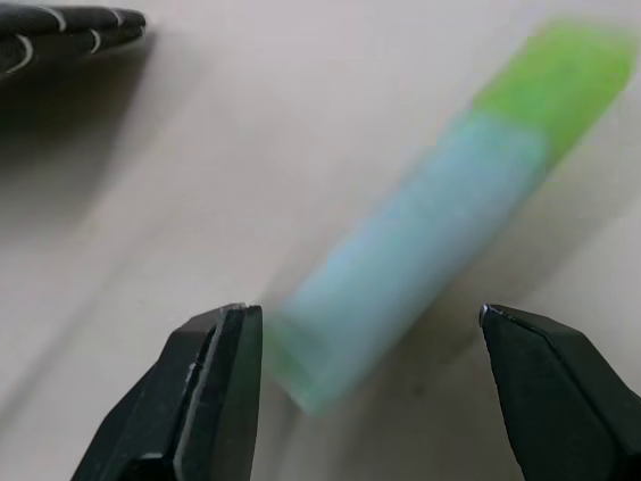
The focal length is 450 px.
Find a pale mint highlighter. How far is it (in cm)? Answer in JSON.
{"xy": [331, 330], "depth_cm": 8.9}
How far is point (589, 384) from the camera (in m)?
0.065
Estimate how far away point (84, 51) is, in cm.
11.1
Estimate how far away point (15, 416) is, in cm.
10.2
